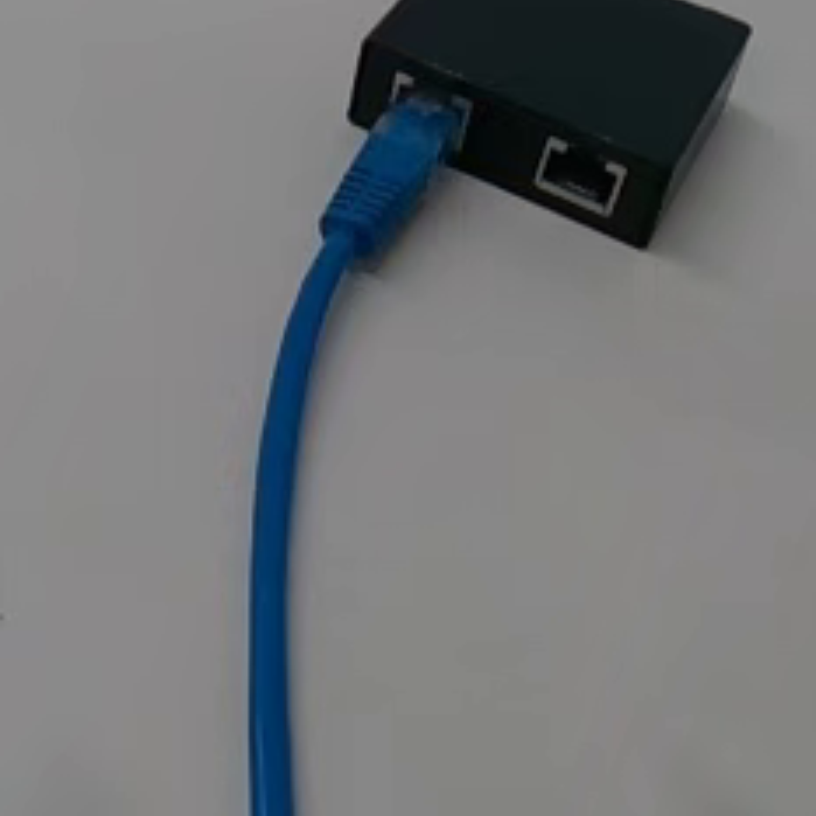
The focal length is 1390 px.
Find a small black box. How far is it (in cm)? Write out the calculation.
Pixel: (586, 75)
Edges: (396, 7), (701, 140)
Apparent size = √((701 - 396)² + (140 - 7)²) = 333 px
Real size ≈ 5.5 cm
Depth = focal length · real size / apparent size = 1390 · 5.5 / 333 = 23.0 cm
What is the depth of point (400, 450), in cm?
19.6
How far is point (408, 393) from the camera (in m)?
0.20
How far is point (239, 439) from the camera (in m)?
0.20
